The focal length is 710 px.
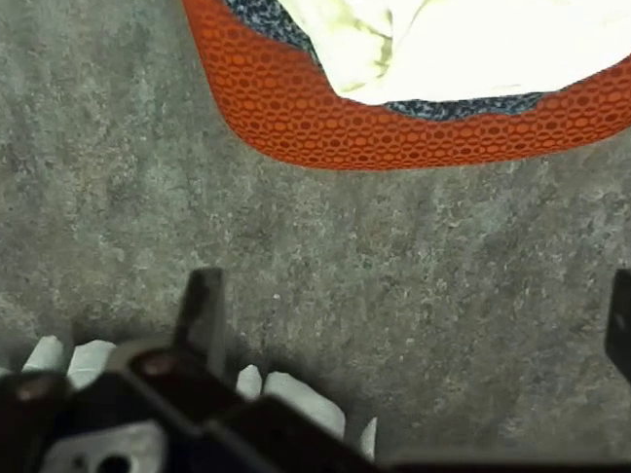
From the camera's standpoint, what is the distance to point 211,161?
1446mm

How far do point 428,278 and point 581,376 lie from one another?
424mm

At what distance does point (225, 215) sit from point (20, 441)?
143.5 centimetres

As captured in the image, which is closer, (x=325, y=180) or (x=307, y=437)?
(x=307, y=437)

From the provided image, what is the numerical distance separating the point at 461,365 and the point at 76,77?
1.050m

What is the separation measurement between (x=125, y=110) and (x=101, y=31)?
164 mm

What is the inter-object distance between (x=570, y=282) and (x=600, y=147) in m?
0.313

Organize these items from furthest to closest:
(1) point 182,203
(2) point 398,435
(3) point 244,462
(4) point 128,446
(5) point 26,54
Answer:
(2) point 398,435, (1) point 182,203, (5) point 26,54, (4) point 128,446, (3) point 244,462

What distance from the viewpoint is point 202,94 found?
136.2cm

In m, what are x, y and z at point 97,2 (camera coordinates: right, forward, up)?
(-0.402, 1.279, 0.432)

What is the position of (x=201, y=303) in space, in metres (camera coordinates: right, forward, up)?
(-0.022, 0.138, -0.013)

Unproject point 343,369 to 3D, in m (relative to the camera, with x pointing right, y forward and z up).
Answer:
(0.064, 1.725, -0.315)

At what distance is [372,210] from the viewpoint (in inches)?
57.56

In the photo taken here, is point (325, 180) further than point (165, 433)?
Yes

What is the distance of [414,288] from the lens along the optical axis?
1.562m

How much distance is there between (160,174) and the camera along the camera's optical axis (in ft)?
4.861

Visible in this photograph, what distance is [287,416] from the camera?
0.097 meters

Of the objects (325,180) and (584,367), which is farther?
(584,367)

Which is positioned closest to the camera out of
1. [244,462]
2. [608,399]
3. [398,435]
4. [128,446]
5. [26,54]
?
[244,462]

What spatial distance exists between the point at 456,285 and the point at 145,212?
68.7 centimetres

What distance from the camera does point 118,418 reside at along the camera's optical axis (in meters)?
0.112

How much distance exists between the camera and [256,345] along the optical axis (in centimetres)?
172.2

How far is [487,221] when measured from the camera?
1.442 m
